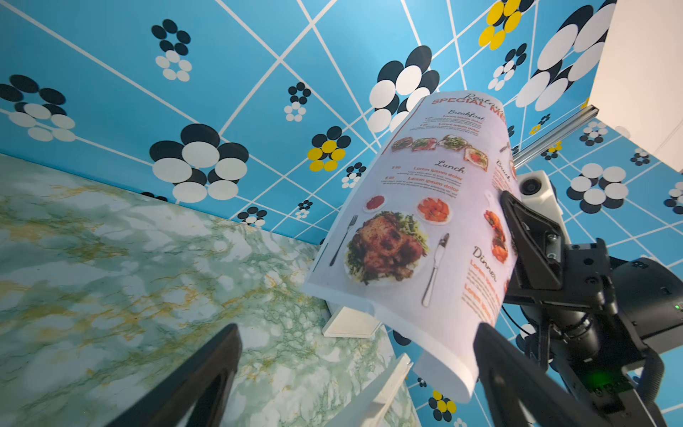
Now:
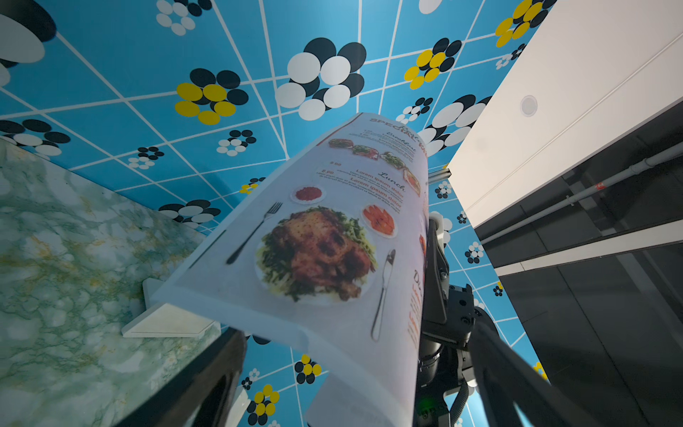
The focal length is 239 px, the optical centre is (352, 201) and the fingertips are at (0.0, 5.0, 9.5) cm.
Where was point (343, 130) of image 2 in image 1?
[404, 128]
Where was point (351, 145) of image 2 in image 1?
[411, 141]
